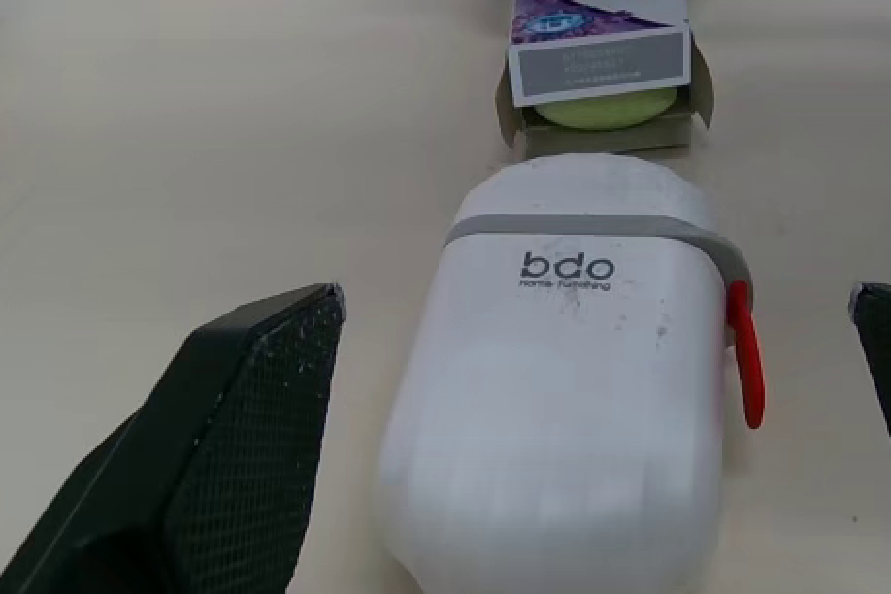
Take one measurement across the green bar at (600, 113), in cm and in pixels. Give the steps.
Actual span ~ 3.9 cm
Edges: (547, 120), (673, 105)
Span in the image = sqrt((673 - 547)**2 + (120 - 105)**2) = 127 px
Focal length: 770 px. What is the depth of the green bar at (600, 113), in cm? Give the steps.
Distance from the camera = focal length * actual span / span in the image = 770 * 3.9 / 127 = 23.6 cm
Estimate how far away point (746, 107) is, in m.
0.25
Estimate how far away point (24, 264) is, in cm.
23.7
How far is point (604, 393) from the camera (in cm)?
13.4
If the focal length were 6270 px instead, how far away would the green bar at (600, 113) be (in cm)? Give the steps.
Distance from the camera = focal length * actual span / span in the image = 6270 * 3.9 / 127 = 192.5 cm
